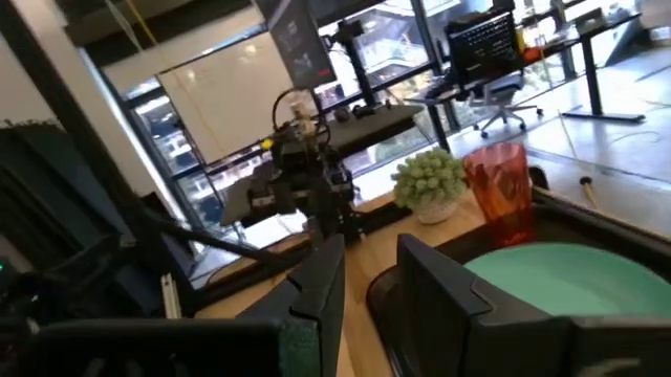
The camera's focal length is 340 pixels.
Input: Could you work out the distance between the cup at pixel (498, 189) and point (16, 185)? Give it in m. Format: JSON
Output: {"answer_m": 3.046}
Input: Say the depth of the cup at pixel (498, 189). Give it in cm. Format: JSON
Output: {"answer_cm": 49.4}
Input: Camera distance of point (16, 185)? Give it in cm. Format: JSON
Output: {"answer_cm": 230.1}
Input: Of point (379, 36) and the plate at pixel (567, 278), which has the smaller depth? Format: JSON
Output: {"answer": "plate at pixel (567, 278)"}
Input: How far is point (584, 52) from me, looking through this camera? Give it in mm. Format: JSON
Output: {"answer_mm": 3072}
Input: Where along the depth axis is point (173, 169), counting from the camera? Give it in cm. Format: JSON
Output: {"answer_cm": 350.4}
